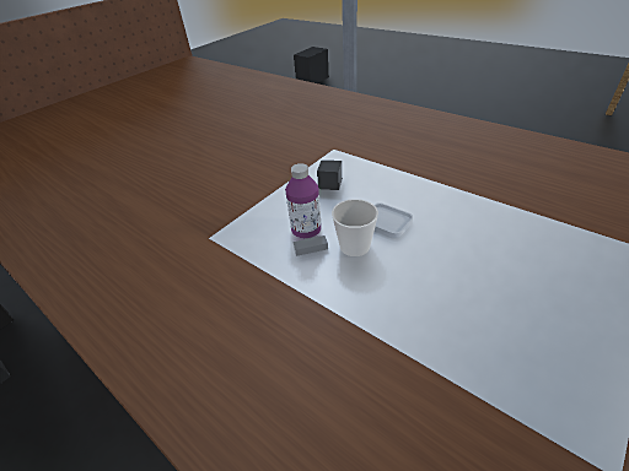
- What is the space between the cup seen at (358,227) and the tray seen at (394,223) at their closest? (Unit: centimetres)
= 2.8
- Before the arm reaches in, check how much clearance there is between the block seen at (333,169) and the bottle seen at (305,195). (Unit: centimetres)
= 10.6
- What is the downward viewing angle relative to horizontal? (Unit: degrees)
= 41
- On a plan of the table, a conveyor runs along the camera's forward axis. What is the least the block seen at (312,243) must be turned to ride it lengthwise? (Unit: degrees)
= 81
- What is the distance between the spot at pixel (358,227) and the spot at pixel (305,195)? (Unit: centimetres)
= 11.4
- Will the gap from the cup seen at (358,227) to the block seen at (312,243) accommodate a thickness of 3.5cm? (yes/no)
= no
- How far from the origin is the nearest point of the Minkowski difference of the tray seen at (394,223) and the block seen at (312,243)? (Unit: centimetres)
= 8.6
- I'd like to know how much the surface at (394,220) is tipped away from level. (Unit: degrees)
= 1
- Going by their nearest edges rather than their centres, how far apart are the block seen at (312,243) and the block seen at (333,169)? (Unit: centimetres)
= 17.0
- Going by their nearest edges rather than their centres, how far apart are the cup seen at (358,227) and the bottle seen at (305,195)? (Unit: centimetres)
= 3.9
